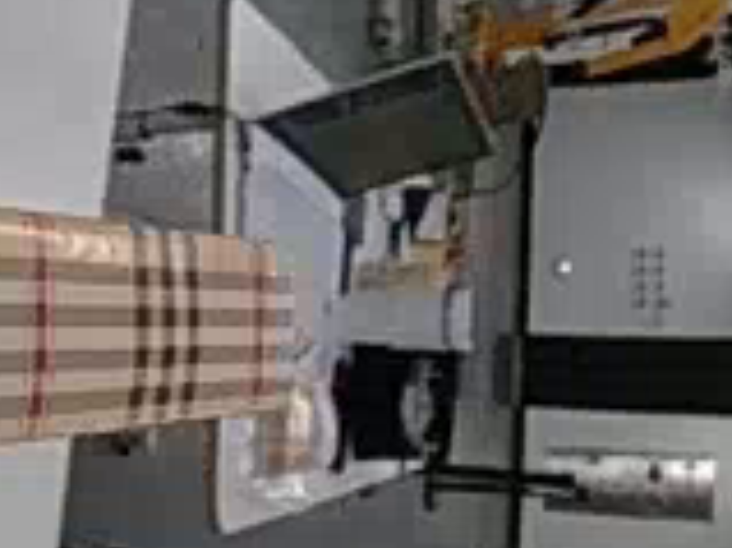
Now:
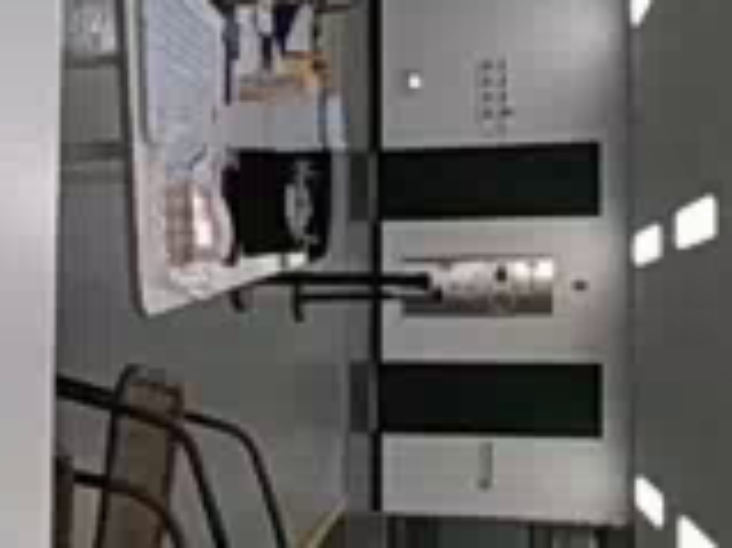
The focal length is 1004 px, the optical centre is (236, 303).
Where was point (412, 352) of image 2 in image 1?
out of view
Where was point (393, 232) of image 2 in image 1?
[538, 420]
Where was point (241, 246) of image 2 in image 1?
[349, 449]
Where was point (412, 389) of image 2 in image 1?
out of view
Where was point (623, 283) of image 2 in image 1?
out of view
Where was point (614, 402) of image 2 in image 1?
out of view
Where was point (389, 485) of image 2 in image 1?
out of view
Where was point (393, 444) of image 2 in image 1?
out of view
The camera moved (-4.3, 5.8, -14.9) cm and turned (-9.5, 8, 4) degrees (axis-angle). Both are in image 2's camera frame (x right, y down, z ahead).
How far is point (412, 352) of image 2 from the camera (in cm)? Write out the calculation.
Match in image 1: out of view, so can't triangulate
Estimated depth ~ 888.1 cm
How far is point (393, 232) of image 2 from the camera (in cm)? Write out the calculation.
Match in image 1: (538, 420)
Lens distortion: small
Without the rotation = (538, 420) rotated by (9.5, -8, -4) degrees = (391, 236)
Disparity in y = 236 - 232 = 4 px, too small to triangulate
Estimated depth ~ 878.1 cm
